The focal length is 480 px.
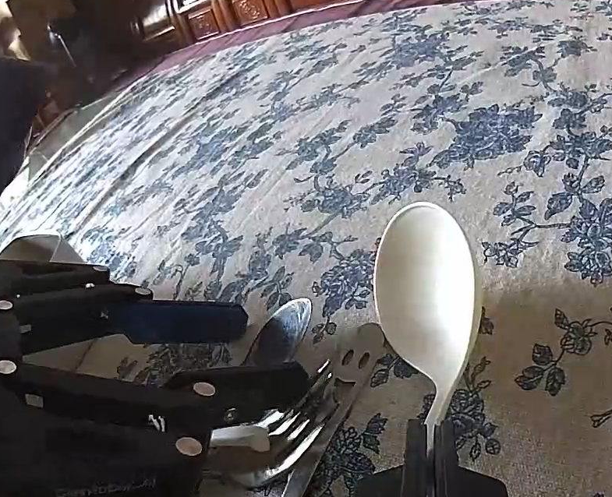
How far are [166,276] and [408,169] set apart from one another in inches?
6.03

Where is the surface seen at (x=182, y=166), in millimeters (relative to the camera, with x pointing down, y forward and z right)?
(-71, 397, -107)

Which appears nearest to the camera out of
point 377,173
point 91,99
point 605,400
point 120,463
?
point 120,463

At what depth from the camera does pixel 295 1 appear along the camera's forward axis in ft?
4.199

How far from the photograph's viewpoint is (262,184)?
31.0cm

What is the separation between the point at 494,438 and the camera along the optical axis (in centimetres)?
13.2

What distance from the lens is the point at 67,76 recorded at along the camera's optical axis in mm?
1656

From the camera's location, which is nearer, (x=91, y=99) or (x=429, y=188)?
(x=429, y=188)

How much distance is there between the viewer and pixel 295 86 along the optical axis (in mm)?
427

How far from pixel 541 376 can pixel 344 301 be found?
0.294ft

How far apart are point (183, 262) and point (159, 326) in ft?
0.322

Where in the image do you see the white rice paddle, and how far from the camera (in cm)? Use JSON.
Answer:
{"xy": [429, 281], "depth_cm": 15.6}

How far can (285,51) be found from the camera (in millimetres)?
536

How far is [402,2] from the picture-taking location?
947 millimetres

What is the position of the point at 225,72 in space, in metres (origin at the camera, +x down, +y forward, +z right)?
(-0.223, 0.579, -0.110)

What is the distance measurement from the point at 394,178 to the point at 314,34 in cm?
37.4

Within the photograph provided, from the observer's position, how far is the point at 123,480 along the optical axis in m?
0.097

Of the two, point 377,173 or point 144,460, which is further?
point 377,173
